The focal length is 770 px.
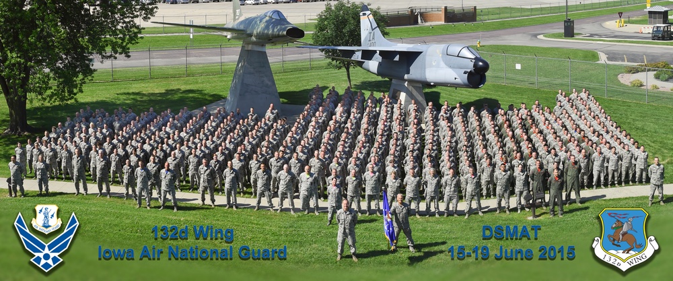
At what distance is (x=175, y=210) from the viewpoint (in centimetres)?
2144

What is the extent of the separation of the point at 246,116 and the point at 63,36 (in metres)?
7.84

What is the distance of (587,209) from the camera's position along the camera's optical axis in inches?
845

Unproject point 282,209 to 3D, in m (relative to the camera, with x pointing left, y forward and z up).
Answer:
(1.50, 21.59, -1.95)

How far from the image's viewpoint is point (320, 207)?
21906 mm

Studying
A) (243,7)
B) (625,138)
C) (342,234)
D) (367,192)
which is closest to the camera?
(342,234)

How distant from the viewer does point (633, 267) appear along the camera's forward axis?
15641mm

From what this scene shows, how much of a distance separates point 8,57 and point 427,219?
57.4 feet

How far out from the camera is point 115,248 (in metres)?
18.2

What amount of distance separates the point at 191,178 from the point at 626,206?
1283 cm

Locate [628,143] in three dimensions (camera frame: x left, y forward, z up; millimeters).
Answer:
(-9514, 24984, -88)

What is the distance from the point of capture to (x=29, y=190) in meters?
24.3

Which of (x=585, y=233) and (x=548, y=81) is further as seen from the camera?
(x=548, y=81)

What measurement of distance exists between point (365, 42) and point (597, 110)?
11898 millimetres

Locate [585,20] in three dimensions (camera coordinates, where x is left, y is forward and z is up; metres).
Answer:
(-22.73, 70.00, 10.92)

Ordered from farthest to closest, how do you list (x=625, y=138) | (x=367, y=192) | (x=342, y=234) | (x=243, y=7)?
(x=243, y=7) → (x=625, y=138) → (x=367, y=192) → (x=342, y=234)

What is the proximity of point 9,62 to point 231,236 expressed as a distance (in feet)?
47.4

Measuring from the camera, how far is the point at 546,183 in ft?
77.8

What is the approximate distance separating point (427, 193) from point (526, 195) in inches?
109

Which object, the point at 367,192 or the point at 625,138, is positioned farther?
the point at 625,138

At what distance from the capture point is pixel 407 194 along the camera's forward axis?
2069 centimetres

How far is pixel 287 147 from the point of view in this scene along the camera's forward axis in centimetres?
2402
